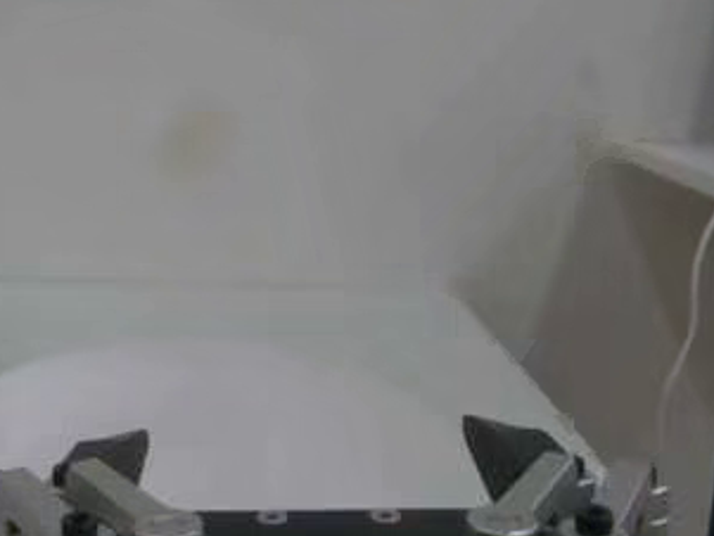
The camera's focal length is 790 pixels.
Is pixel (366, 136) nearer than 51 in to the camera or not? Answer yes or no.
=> yes
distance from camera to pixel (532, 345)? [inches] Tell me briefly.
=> Pixel (532, 345) sits 33.1 in from the camera.
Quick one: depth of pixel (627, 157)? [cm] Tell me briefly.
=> Relative to the camera, pixel (627, 157) sits at a depth of 76.8 cm.
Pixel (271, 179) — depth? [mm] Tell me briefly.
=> Seen from the camera, pixel (271, 179) lies at a depth of 734 mm.
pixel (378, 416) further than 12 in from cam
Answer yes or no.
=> yes
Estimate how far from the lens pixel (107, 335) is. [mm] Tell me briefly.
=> In this image, the depth of pixel (107, 335) is roughly 617 mm.
